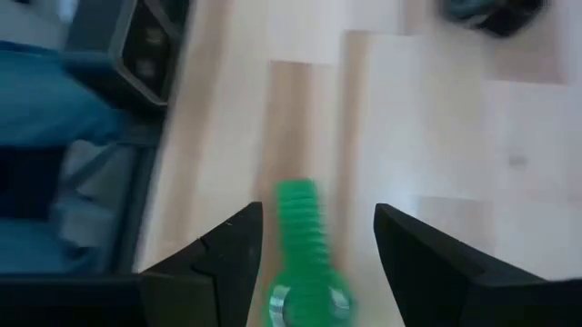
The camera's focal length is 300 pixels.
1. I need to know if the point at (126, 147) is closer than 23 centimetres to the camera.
yes
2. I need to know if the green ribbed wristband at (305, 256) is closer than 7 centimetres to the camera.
no
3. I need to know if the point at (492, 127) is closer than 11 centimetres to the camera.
no
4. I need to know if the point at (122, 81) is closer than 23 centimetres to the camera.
yes
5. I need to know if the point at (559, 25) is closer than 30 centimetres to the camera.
yes
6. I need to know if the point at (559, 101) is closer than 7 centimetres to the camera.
no
